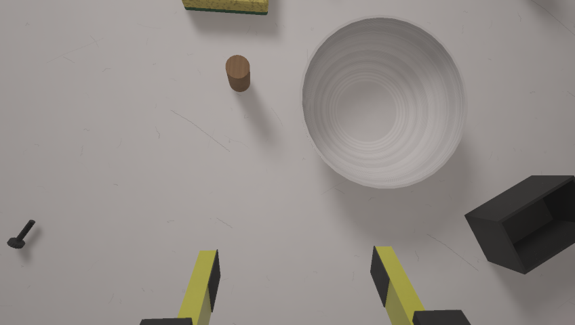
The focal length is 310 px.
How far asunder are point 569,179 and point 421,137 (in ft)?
0.545

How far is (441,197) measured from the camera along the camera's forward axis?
0.391 meters

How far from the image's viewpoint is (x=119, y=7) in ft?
1.173

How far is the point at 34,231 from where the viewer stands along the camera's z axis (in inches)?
13.33

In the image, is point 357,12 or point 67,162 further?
point 357,12

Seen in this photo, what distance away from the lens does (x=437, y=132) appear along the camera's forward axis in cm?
36.1

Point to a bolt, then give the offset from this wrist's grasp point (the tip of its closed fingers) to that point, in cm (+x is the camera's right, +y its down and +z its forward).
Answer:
(19, 239), offset (-28.4, 2.7, 15.8)

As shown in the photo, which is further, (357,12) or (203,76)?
(357,12)

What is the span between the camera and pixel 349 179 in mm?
319

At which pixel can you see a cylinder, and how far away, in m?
(238, 72), 0.318 m

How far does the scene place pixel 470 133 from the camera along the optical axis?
399mm

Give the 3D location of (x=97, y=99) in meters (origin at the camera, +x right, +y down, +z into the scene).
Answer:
(-0.211, -0.071, 0.351)

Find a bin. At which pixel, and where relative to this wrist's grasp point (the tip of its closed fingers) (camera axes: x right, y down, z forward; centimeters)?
(528, 226), offset (30.1, 2.8, 22.9)

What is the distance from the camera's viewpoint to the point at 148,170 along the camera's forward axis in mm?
354

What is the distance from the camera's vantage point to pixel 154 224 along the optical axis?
13.87 inches

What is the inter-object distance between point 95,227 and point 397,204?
1.137 feet

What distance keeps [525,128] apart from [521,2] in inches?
6.57

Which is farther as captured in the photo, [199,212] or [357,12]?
[357,12]

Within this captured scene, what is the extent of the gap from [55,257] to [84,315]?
0.070 meters

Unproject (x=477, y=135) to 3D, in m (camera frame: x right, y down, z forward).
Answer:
(0.241, -0.035, 0.400)
